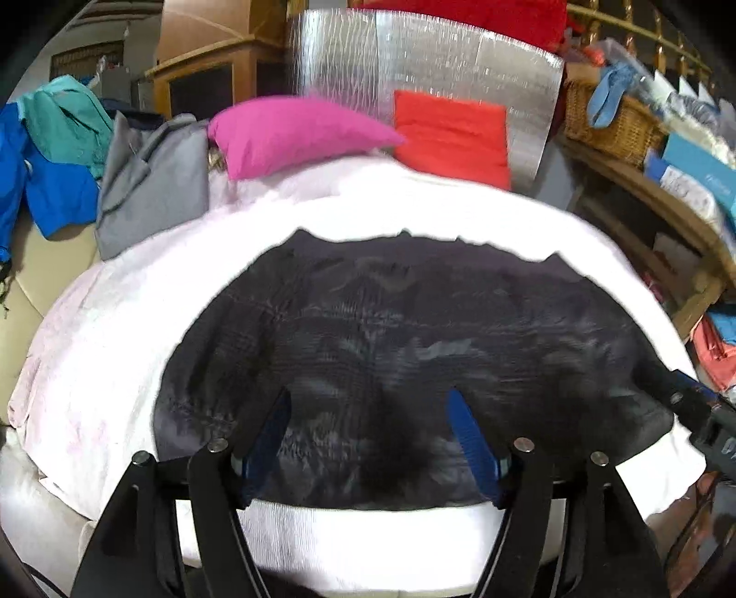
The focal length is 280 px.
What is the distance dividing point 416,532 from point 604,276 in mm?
601

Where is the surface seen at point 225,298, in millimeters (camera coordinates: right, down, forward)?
(-129, -16, 235)

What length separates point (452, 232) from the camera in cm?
48.8

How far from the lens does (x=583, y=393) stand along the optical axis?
0.624 feet

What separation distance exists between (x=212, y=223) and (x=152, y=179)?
18.3 centimetres

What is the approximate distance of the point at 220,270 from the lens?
0.372m

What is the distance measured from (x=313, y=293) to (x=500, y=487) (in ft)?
0.785

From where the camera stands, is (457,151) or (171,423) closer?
(171,423)

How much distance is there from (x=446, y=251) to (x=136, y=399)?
0.430m

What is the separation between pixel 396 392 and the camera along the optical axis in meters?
0.196

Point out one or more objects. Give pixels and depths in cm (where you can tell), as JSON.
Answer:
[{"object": "dark garment", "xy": [405, 350], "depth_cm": 22.5}, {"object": "grey garment", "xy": [152, 184], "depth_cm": 40.6}, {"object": "bed", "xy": [138, 322], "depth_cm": 29.3}, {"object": "silvery quilted panel", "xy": [414, 60]}, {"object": "red cushion", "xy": [451, 134], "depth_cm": 72.7}, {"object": "wooden shelf", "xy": [653, 198]}]

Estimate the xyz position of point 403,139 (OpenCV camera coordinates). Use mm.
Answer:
(79, -385, 529)

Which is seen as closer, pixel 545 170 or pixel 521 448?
pixel 521 448

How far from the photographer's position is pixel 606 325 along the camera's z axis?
0.251 metres

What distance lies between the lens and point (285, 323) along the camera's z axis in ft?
0.772

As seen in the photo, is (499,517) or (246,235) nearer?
(499,517)

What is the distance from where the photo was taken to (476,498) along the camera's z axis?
15.4cm

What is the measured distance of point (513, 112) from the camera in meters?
0.720
